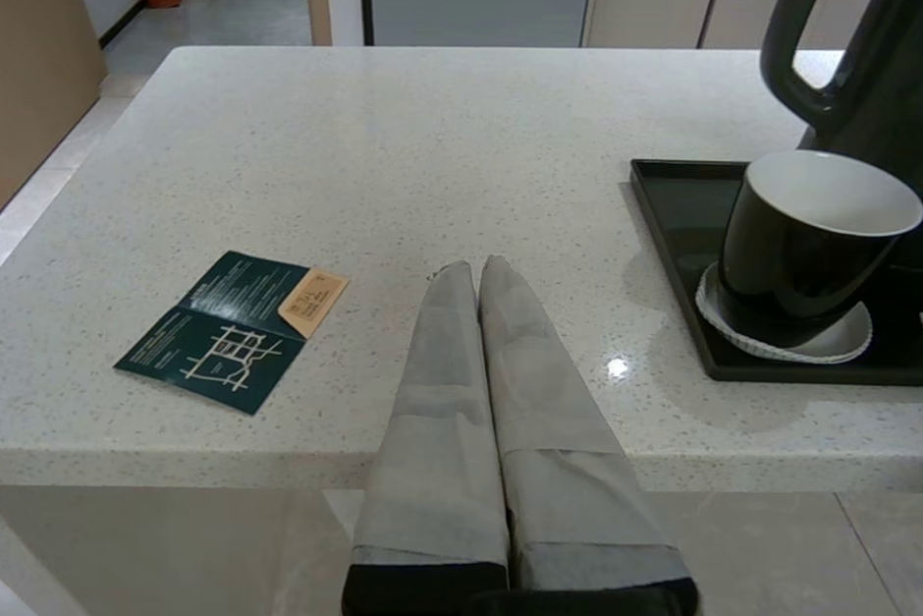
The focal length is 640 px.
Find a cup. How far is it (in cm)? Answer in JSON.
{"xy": [797, 249], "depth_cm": 33.9}
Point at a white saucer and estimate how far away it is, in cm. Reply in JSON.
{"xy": [841, 342], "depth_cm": 38.3}
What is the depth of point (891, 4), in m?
0.38
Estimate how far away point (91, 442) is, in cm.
35.3
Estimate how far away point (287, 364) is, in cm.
39.1
